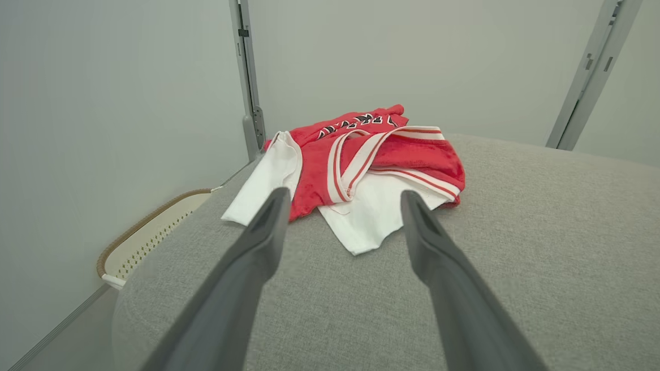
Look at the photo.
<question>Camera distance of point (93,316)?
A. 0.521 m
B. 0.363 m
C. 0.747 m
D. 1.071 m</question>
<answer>A</answer>
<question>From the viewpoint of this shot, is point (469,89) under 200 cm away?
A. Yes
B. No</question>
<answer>A</answer>
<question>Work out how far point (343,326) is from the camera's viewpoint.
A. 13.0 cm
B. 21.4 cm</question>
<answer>B</answer>
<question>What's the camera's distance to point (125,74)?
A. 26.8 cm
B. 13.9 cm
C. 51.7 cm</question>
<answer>C</answer>
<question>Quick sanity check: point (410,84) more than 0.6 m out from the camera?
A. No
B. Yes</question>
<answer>B</answer>
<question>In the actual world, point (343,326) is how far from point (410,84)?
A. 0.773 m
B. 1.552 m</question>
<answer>A</answer>
